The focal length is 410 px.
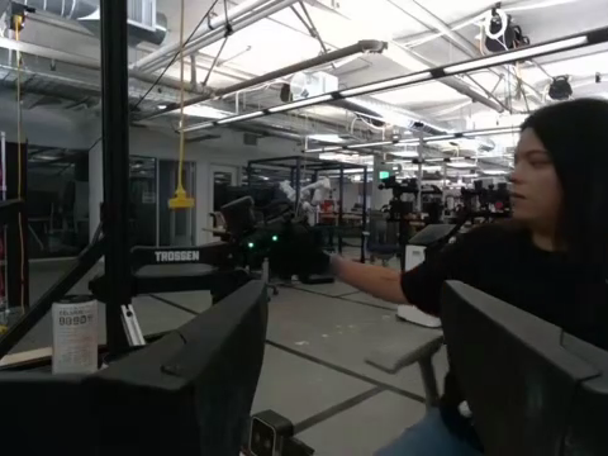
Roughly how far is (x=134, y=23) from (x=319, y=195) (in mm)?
2493

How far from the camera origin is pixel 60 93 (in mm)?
4757

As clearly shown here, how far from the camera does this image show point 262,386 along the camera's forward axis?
266.4cm

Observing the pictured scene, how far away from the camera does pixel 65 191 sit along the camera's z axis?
4.837 meters

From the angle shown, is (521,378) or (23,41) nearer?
(521,378)

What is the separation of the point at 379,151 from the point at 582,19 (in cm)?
239.9

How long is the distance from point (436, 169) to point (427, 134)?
44.0cm

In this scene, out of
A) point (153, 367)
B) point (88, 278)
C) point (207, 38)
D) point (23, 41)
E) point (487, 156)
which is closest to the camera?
point (153, 367)

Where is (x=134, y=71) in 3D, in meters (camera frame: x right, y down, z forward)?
(-1.672, -1.552, 4.149)

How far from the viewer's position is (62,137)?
4826 millimetres

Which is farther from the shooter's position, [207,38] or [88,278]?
[207,38]

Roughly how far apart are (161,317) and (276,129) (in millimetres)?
2686

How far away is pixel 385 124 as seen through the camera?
204.45 inches

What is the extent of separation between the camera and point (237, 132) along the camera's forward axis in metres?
5.300

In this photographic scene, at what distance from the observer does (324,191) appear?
4.830m

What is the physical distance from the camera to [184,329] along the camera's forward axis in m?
0.076

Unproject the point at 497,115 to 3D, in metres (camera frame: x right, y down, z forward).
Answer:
(2.412, -1.399, 4.989)

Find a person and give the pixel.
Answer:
[574,240]
